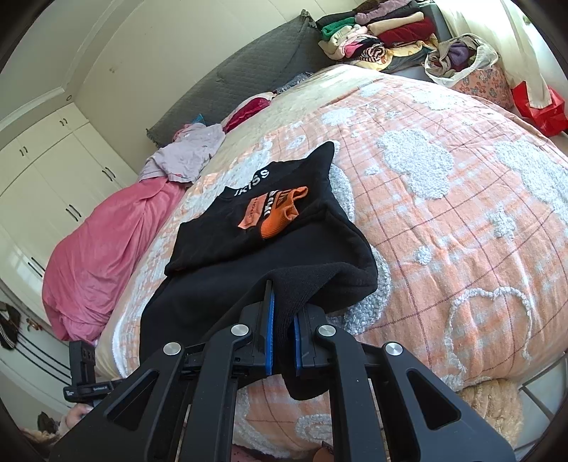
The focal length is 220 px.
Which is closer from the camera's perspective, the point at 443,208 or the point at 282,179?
the point at 443,208

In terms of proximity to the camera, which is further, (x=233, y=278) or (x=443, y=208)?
(x=233, y=278)

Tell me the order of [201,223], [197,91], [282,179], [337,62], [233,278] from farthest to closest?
[197,91] > [337,62] > [201,223] > [282,179] > [233,278]

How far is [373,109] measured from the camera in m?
0.41

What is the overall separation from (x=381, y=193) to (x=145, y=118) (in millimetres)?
2904

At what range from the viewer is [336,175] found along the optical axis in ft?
1.03

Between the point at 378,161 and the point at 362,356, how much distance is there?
28.0 cm

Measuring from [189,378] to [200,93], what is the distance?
2.43 m

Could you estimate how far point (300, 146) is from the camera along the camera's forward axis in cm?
48.6

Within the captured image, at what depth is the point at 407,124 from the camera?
0.30 meters

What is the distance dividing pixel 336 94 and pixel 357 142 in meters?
0.48

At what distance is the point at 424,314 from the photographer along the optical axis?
135mm

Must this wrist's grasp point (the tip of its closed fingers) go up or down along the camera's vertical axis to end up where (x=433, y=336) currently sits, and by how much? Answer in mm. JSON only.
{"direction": "down", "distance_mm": 41}

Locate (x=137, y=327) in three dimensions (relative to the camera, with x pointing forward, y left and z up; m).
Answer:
(0.371, 0.318, -0.209)

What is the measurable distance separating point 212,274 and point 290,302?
23.5cm

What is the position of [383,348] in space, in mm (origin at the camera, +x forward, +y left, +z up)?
(65, -37, -42)

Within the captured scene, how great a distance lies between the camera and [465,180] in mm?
176

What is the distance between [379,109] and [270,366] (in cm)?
50.8

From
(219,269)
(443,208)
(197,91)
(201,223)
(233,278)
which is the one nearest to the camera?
(443,208)

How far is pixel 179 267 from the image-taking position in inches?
14.81

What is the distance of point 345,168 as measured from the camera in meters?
0.31

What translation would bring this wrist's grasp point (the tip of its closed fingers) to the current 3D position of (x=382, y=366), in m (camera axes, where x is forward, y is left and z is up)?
(-0.069, -0.034, -0.010)

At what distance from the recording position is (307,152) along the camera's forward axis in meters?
0.44

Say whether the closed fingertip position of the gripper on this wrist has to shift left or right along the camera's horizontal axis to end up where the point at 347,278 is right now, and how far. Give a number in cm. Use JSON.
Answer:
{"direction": "right", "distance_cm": 3.9}

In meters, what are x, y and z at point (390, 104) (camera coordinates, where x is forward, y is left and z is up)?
(0.381, -0.243, 0.287)

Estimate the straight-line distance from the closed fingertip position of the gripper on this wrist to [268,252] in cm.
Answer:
14.7
